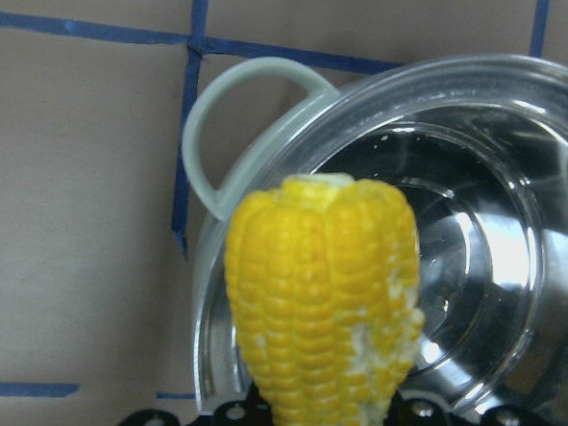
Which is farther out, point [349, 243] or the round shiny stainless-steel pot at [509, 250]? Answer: the round shiny stainless-steel pot at [509, 250]
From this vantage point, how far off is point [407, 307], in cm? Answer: about 11.9 centimeters
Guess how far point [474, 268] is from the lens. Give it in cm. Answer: about 30.4 centimeters
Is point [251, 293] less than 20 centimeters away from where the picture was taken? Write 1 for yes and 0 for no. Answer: 1
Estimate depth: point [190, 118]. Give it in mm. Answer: about 178 millimeters
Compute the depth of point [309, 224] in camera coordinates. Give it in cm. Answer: about 11.4 centimeters
